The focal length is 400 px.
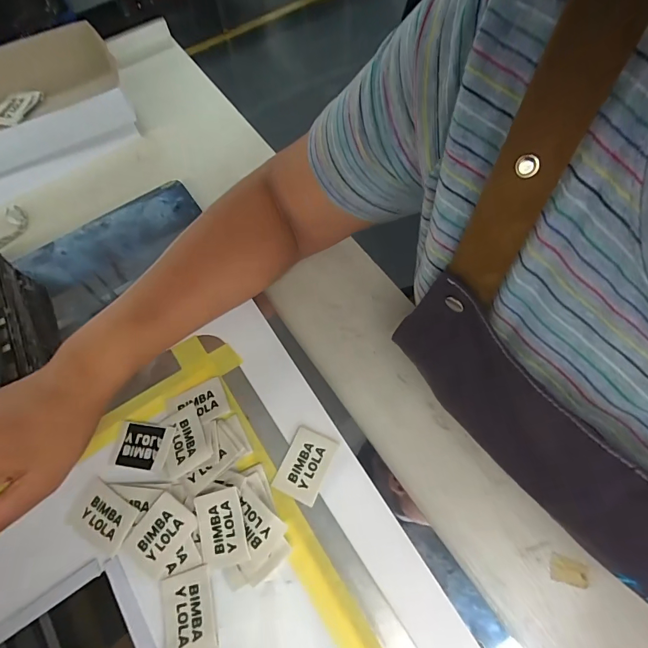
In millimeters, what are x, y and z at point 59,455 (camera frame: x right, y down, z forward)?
(-168, 83, 251)

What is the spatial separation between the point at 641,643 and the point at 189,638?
0.299 meters

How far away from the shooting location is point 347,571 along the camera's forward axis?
274 mm

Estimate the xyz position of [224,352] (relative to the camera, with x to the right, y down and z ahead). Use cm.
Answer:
(-8.7, 2.5, 34.6)

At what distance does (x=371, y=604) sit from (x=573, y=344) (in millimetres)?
213

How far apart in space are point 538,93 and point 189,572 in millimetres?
345

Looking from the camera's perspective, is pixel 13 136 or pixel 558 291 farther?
pixel 13 136

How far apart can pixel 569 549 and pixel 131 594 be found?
312 millimetres

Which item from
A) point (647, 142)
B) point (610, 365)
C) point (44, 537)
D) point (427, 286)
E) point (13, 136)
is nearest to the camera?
point (647, 142)

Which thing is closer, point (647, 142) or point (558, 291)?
point (647, 142)

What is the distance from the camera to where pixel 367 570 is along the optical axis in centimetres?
27.5

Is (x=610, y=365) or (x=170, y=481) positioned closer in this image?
(x=610, y=365)

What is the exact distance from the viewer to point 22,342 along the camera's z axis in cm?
32.7

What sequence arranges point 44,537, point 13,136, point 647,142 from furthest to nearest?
point 13,136, point 44,537, point 647,142

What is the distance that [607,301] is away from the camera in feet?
0.625

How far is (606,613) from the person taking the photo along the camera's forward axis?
0.890 feet

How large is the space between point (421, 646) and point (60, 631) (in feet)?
0.788

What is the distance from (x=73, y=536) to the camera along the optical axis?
286mm

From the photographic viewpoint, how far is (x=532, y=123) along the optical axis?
0.588 ft

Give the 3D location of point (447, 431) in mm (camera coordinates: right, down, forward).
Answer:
(103, 89, 327)

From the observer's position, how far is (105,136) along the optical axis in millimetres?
434

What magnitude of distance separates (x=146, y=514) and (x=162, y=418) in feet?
0.231

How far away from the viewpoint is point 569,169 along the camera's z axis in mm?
180
